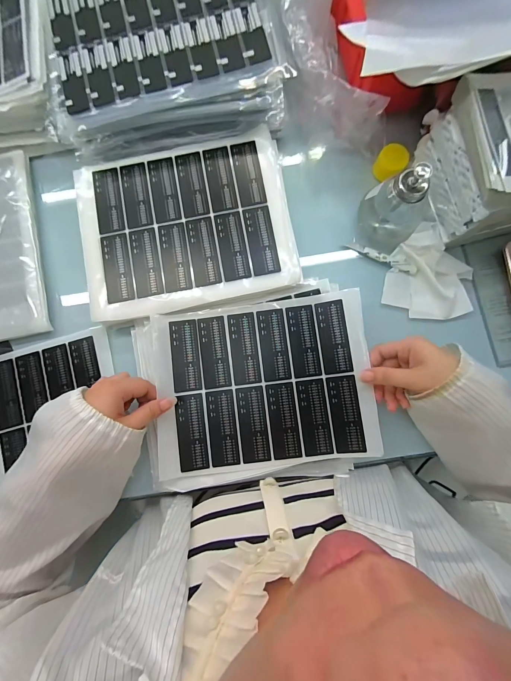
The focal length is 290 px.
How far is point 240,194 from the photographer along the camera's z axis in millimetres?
385

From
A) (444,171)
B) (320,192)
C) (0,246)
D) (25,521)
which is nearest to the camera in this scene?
(25,521)

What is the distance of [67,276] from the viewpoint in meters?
0.43

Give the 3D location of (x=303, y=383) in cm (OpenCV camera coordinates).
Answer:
(6.1, 5.5, 36.5)

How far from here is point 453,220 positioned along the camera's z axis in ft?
1.14

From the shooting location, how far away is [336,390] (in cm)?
35.8

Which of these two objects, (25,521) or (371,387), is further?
(371,387)

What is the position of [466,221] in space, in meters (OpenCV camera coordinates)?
(0.244, -0.138, 0.331)

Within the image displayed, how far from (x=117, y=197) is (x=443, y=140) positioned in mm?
410

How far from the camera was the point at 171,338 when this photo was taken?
0.38m

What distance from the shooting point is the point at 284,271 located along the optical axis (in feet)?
1.22

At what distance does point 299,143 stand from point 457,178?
0.22m

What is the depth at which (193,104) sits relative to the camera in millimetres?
346

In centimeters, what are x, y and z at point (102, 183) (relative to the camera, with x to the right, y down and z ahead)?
(-21.0, -21.6, 39.3)

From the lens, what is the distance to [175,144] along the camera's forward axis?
15.14 inches

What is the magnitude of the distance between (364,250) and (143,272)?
303mm

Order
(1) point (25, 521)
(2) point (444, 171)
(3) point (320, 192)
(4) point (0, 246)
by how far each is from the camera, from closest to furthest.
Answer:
(1) point (25, 521) < (2) point (444, 171) < (4) point (0, 246) < (3) point (320, 192)

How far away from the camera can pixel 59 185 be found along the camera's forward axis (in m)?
0.44

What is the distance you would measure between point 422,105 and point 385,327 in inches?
12.16

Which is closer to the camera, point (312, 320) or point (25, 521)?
point (25, 521)

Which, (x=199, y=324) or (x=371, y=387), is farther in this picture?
(x=199, y=324)

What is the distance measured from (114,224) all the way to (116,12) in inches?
10.23

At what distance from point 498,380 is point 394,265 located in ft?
0.62
